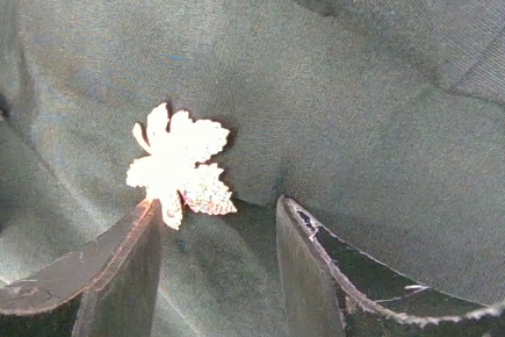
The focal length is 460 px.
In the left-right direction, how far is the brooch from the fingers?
My estimate is 1.3 centimetres left.
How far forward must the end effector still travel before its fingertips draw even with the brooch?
It's 1.3 centimetres.
